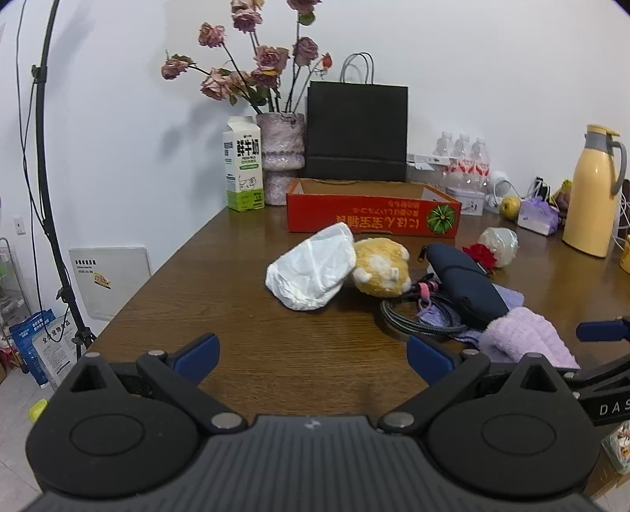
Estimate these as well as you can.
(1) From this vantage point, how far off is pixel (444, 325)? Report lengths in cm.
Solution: That's 25.9 cm.
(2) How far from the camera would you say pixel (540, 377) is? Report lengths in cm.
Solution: The depth is 7.0 cm.
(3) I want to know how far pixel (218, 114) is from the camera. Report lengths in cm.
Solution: Around 74.7 cm.
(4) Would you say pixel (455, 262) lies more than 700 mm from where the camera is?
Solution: nope
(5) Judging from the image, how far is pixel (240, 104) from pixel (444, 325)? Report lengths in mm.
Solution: Around 780 mm, point to point.
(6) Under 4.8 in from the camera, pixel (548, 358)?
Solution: nope
